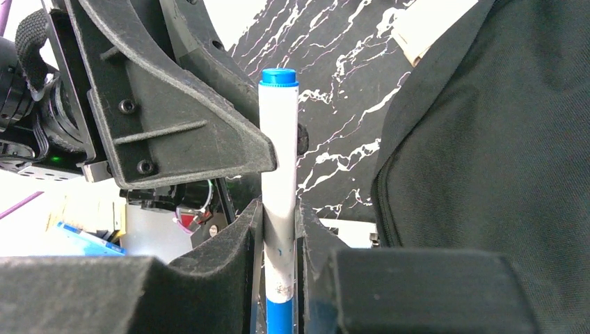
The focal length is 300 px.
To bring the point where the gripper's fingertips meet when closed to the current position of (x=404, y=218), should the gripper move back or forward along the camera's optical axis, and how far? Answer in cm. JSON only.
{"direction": "forward", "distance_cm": 7.8}

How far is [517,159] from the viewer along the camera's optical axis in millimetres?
221

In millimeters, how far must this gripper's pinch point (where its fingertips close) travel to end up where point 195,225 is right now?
458

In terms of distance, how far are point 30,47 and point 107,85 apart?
0.069 meters

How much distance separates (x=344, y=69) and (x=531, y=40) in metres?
0.219

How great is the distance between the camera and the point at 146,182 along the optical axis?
5.57 inches

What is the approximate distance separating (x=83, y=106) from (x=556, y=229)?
0.283 metres

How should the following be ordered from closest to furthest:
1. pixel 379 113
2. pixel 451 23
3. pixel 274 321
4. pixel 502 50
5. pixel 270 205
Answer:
pixel 270 205 < pixel 274 321 < pixel 502 50 < pixel 451 23 < pixel 379 113

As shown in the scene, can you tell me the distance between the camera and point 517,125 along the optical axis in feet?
0.747

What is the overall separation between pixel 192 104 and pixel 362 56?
320 millimetres

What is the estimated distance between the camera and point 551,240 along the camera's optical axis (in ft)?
0.631

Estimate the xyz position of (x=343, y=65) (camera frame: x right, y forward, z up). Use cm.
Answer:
(6.5, 41.1, 14.2)

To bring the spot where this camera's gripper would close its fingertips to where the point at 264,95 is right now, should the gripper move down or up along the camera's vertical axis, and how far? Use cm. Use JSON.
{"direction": "up", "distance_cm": 4.5}

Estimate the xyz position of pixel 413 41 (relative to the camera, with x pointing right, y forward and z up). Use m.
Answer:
(0.131, 0.333, 0.143)

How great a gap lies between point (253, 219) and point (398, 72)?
310 mm

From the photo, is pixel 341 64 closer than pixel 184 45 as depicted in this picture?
No

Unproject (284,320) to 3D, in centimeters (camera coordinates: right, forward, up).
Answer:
(-0.6, 15.7, -7.9)

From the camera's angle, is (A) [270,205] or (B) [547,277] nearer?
(A) [270,205]

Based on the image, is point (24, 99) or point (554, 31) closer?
point (24, 99)

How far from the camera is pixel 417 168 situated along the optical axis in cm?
23.8

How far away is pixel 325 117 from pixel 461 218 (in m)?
0.227

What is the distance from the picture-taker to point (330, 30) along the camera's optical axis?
0.441 m

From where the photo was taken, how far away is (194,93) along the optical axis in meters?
0.121

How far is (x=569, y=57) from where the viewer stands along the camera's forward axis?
0.690 ft

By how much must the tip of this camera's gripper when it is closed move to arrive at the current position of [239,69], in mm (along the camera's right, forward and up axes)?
(-22, 10, 71)

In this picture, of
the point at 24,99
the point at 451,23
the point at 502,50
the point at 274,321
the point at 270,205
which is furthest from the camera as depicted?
the point at 451,23

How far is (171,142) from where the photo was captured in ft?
0.455
